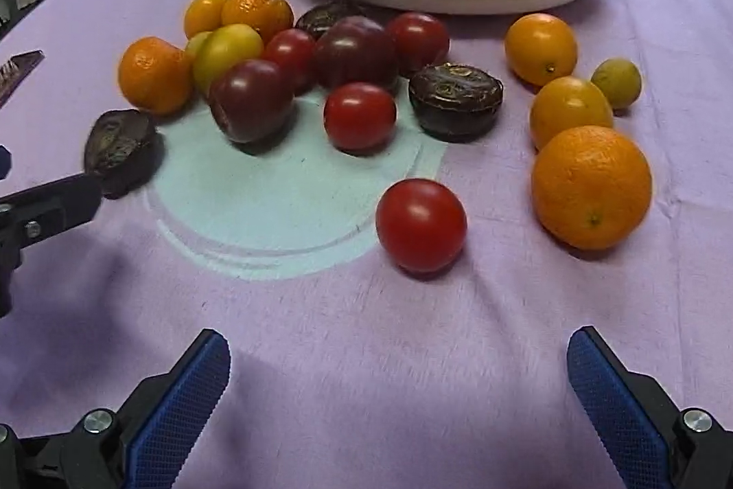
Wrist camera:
Question: For the dark wrinkled fruit near (x=121, y=151) to end up at the large orange near (x=591, y=185), does it shift right or left?
Answer: right

Question: With the gripper camera view in mind, would the lone tomato near (x=422, y=225) be wider than 4.8 cm? Yes or no?
Answer: No

Question: Assuming the lone tomato near (x=422, y=225) stays put, should the dark wrinkled fruit near (x=121, y=151) be carried down or up in the picture to reach it?
Answer: down

Question: Someone wants to drag the lone tomato near (x=422, y=225) to the large orange near (x=591, y=185). Do they drag it right or left in the picture?
Answer: right

